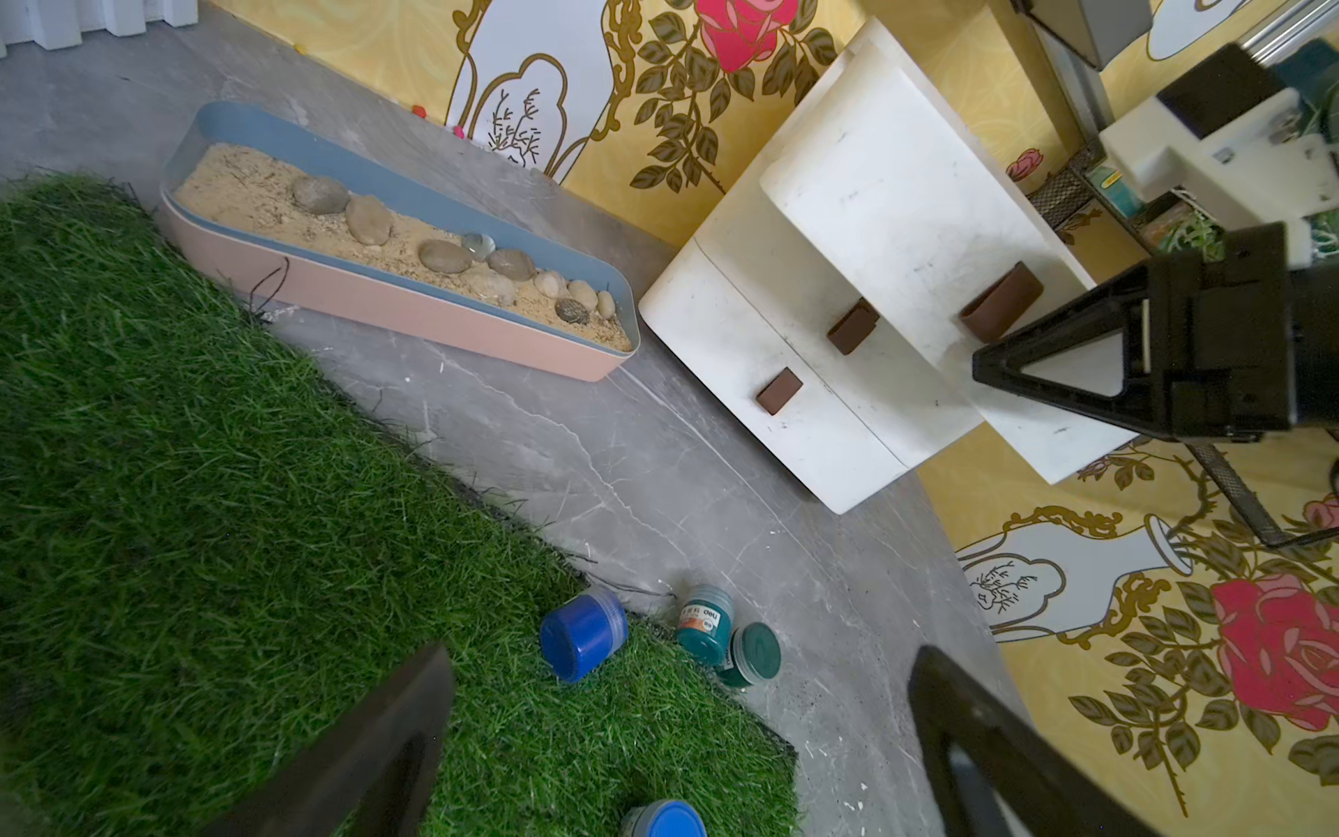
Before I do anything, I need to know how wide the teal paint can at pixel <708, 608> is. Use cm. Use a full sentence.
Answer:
Width-wise, the teal paint can at pixel <708, 608> comes in at 3.3 cm.
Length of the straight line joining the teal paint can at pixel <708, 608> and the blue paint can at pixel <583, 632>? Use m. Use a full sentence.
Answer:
The teal paint can at pixel <708, 608> and the blue paint can at pixel <583, 632> sit about 0.095 m from each other.
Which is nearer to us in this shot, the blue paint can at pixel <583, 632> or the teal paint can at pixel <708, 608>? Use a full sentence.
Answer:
The blue paint can at pixel <583, 632> and the teal paint can at pixel <708, 608> differ in depth, and the closer of them is the blue paint can.
